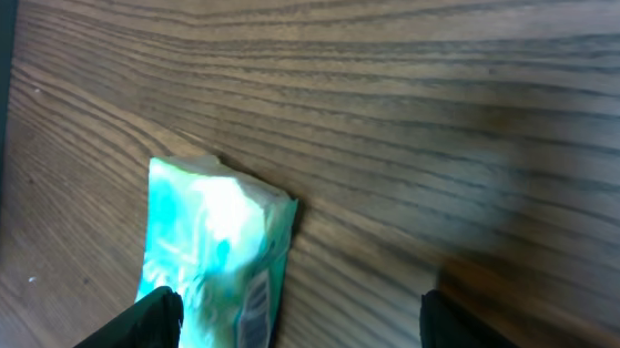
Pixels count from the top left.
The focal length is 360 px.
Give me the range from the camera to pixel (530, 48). 3.5 inches.
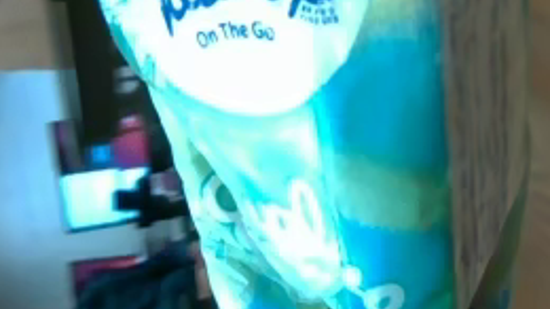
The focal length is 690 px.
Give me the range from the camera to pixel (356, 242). 2.9 inches.
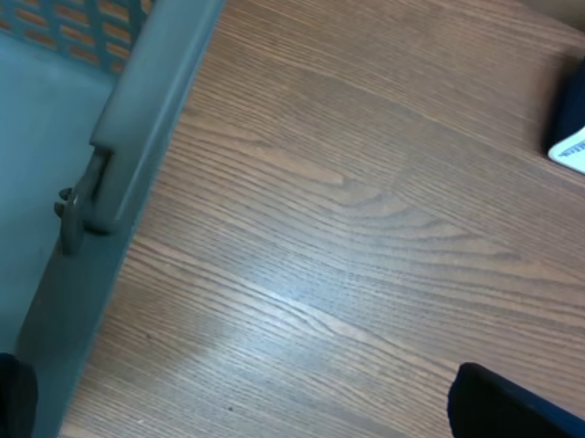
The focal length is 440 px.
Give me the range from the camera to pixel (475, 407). 3.6 inches.
